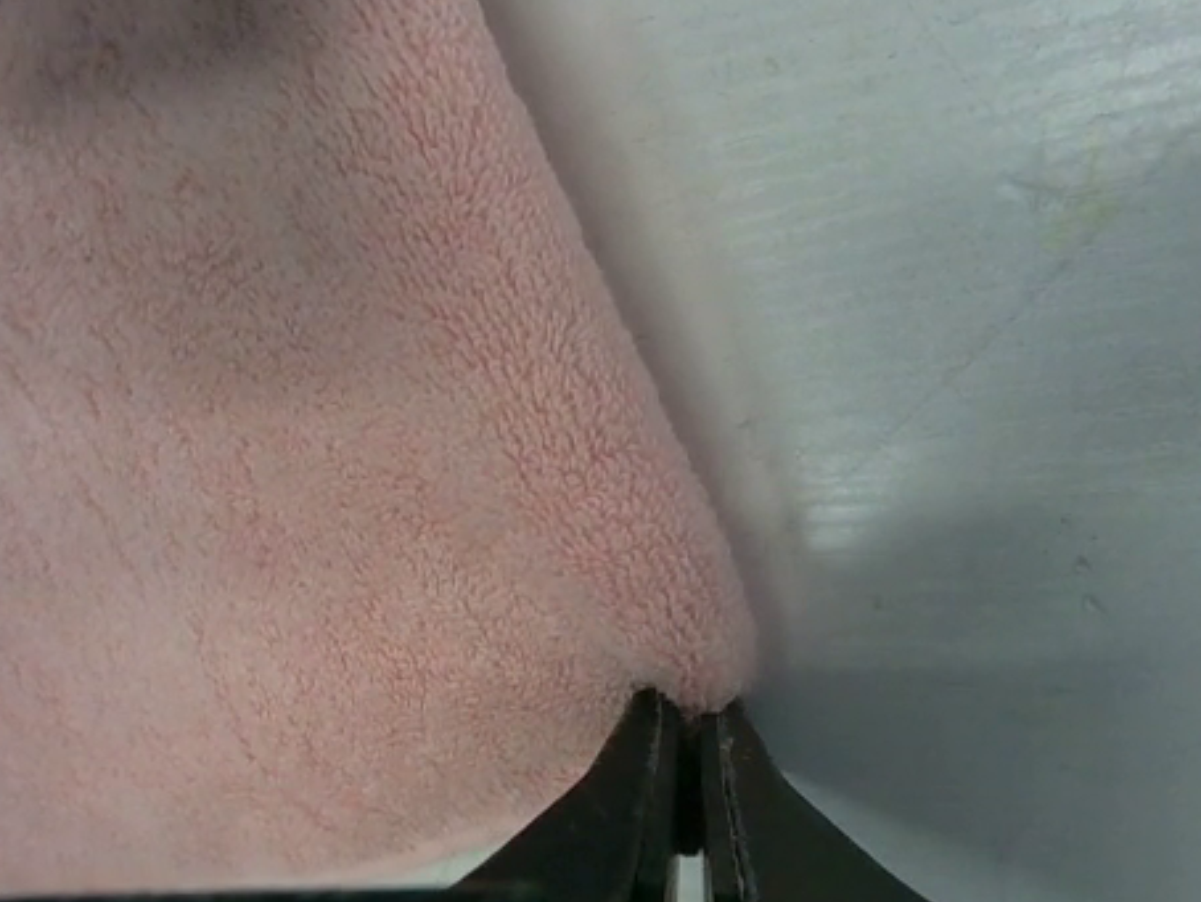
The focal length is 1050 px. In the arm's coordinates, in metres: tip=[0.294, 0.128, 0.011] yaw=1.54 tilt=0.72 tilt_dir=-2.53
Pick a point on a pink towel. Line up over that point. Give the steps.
Pink towel: pixel (276, 535)
Going straight down, the gripper lands at: (702, 709)
Gap right in the image ≈ -0.058 m
Gap up in the image ≈ 0.024 m
Image right, in the arm's axes = (cos(yaw), sin(yaw)) = (cos(1.54), sin(1.54)) = (0.031, 1.000)
Image up, in the arm's axes = (-sin(yaw), cos(yaw)) = (-1.000, 0.031)
Move = gap right × image right + gap up × image up = -0.058 × (0.031, 1.000) + 0.024 × (-1.000, 0.031) = (-0.026, -0.057) m
New position = tip + move = (0.294, 0.128) + (-0.026, -0.057) = (0.268, 0.071) m
Distance to move = √((-0.026)² + (-0.057)²) = 0.063 m
Already lined up (within 0.02 m)? 0.063 ≥ 0.02, so no
